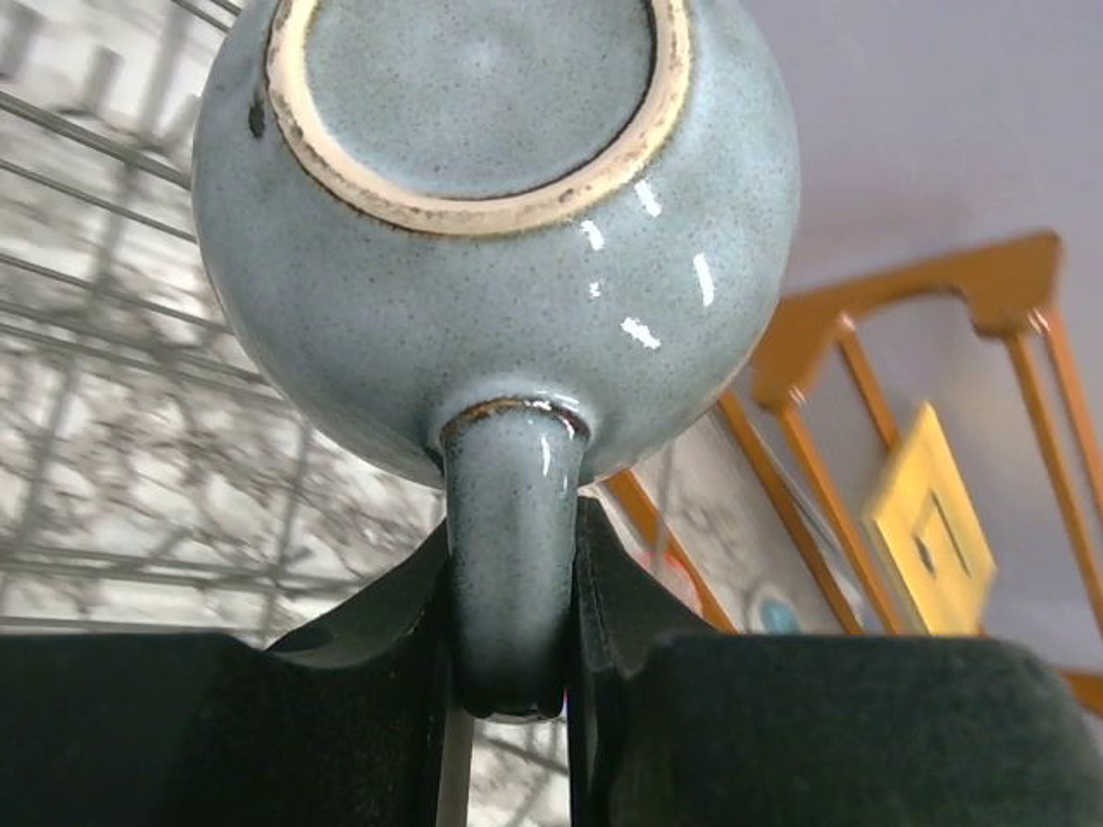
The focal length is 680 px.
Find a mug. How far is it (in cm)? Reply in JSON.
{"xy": [495, 224], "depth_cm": 8.5}
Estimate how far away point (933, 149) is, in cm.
43.8
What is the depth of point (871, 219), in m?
0.494
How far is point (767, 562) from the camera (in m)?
0.716
